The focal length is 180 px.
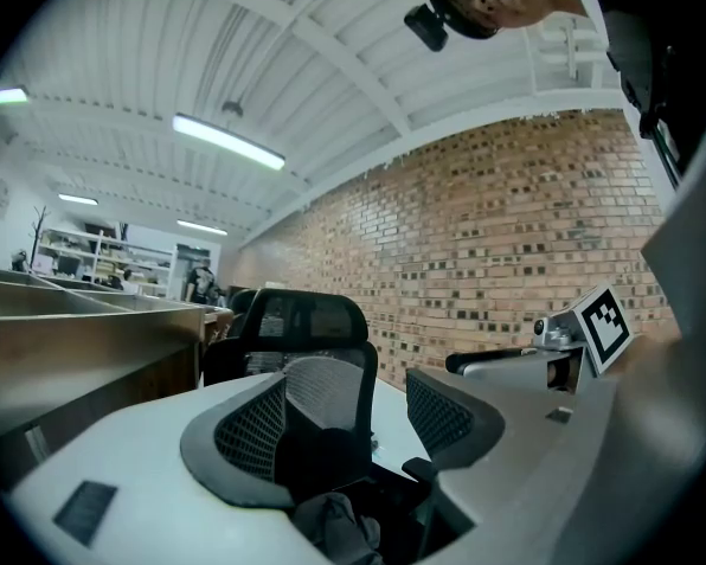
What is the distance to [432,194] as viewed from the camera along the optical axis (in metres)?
1.164

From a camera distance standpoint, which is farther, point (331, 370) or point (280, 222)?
point (280, 222)

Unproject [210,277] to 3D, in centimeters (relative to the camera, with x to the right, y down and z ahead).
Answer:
(-268.9, -8.6, 281.5)

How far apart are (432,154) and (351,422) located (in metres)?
1.750

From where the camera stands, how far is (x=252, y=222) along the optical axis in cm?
405.6

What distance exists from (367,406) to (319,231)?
1909 millimetres

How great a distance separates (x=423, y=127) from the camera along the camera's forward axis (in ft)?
4.120

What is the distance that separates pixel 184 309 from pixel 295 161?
2.556 metres

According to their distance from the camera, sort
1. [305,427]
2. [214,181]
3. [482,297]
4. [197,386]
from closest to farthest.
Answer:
[197,386]
[305,427]
[482,297]
[214,181]

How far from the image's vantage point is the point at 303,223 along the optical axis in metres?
2.373

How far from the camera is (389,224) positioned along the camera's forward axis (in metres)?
1.399

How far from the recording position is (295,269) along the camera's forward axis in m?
2.322

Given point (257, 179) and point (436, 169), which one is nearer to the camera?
point (436, 169)

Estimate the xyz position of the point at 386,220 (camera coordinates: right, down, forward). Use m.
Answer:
(0.280, -0.509, 1.419)

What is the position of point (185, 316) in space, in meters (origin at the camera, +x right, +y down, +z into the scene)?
(-0.328, 0.069, 0.267)

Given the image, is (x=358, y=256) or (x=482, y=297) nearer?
(x=482, y=297)

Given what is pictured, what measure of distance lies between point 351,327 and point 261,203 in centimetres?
372.9

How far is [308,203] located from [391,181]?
1.380m

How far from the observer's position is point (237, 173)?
225.0 centimetres

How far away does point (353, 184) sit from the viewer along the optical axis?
177.4 centimetres

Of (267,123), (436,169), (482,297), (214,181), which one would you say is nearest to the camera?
(482,297)

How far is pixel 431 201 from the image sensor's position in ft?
3.825

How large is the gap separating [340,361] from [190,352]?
0.417 m
